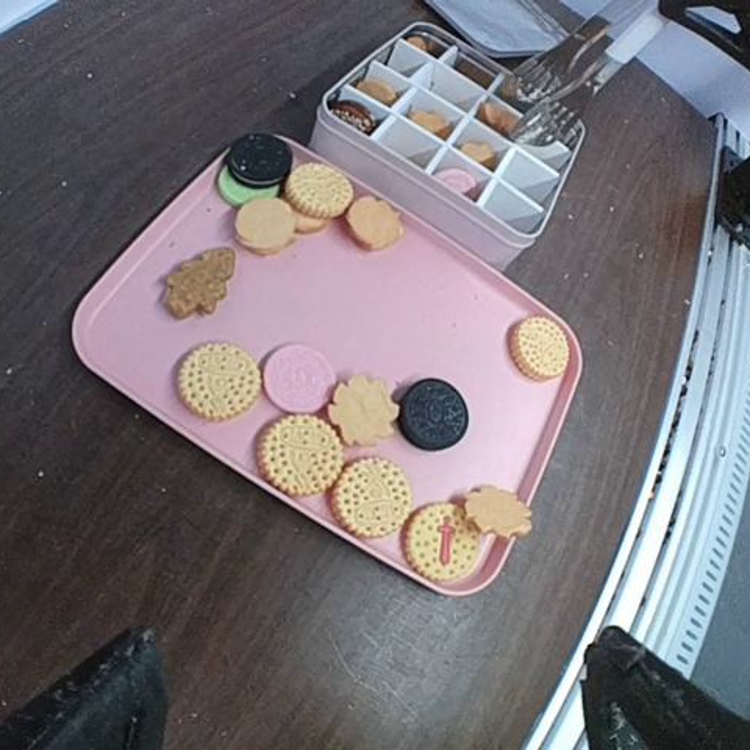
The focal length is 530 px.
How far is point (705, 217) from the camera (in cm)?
51.9
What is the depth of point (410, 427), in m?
0.32
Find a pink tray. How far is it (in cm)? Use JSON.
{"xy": [413, 311], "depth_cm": 35.6}
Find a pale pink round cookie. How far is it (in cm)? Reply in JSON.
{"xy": [299, 375], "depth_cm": 31.7}
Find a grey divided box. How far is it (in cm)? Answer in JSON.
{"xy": [452, 78], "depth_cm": 38.9}
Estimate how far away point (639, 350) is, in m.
0.41
